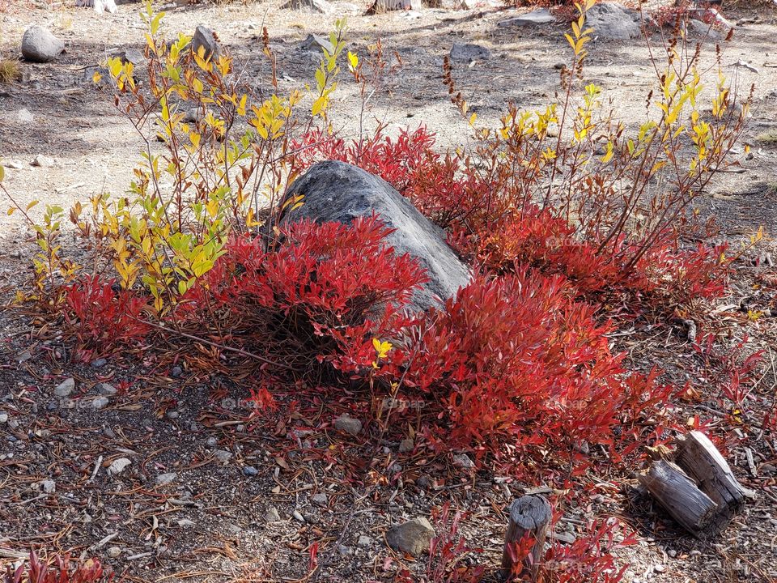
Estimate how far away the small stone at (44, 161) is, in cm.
561.7
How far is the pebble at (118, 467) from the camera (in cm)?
252.5
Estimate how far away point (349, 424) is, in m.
2.809
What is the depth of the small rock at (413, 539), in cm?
235.9
